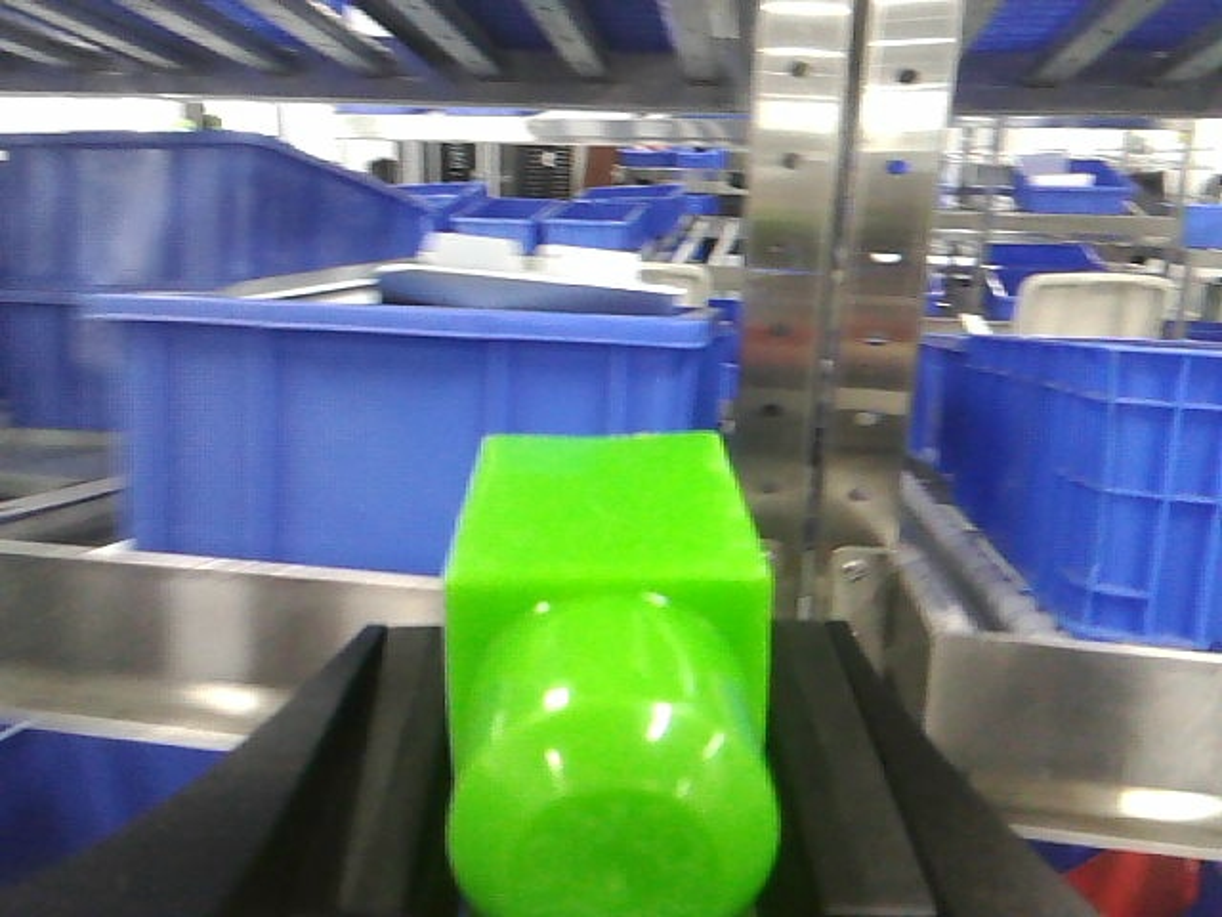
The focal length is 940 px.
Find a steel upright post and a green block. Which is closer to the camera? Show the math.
Steel upright post: at (821, 287), depth ≈ 56.5 cm
Green block: at (611, 545), depth ≈ 9.6 cm
Depths: 9.6 < 56.5
Closer to the camera: green block
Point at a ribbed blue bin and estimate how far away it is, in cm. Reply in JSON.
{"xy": [1098, 480], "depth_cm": 51.4}
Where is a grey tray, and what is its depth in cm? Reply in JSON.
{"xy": [545, 285], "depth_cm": 56.1}
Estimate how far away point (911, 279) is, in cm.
55.4
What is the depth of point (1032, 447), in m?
0.611
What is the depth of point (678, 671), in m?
0.084
